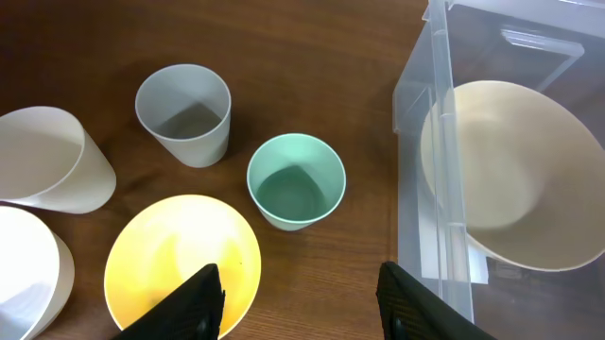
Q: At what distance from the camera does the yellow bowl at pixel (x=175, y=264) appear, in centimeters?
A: 28.4 centimeters
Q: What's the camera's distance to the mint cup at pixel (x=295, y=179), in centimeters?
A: 32.8 centimeters
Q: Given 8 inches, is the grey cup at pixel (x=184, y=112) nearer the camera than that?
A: nope
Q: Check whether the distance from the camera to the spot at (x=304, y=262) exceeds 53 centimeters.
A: nope
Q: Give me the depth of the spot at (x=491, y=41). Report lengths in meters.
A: 0.326 meters
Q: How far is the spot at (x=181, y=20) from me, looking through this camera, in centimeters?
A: 40.1 centimeters
